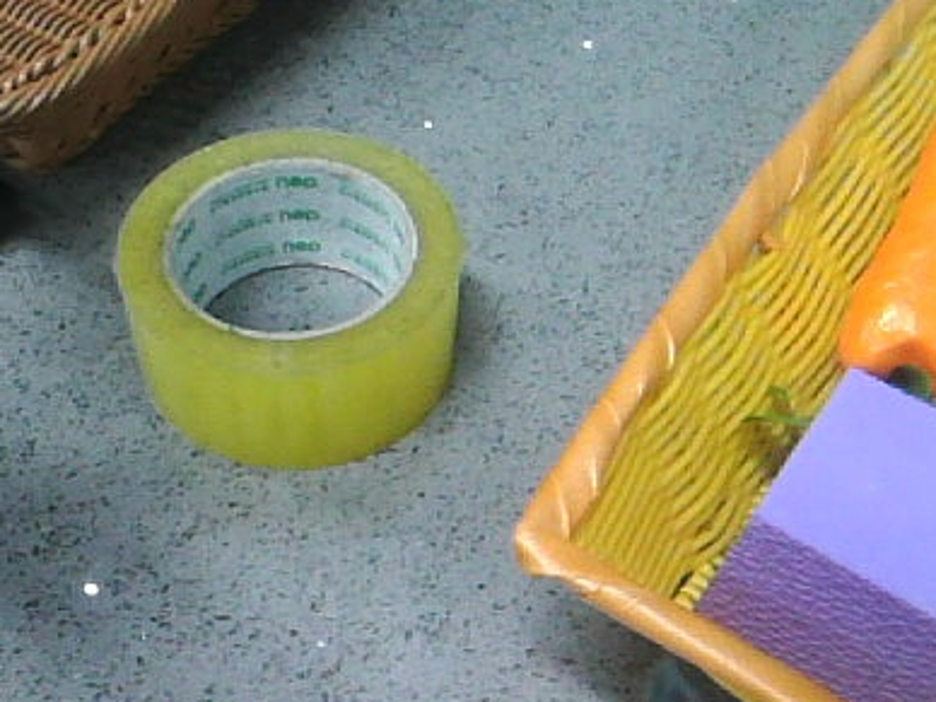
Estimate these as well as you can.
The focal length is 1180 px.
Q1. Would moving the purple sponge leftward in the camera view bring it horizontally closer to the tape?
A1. yes

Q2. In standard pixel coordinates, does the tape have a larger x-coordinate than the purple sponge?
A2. no

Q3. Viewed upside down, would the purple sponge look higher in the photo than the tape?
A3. yes

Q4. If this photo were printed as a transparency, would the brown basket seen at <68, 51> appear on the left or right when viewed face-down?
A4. right

